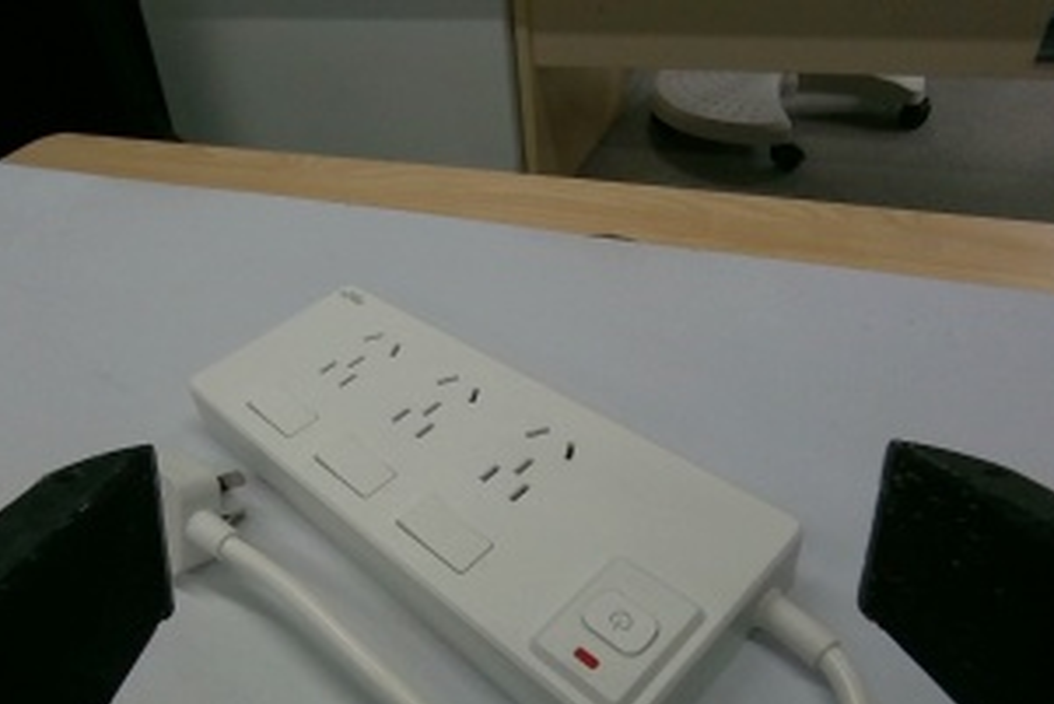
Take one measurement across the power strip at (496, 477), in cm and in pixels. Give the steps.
Physical span: about 8.6 cm
Edges: (396, 594), (563, 400)
Span in the image = sqrt((563 - 396)^2 + (594 - 400)^2) = 256 px
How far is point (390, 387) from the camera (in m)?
0.28
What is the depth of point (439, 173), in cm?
50.8
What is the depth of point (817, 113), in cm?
185.3
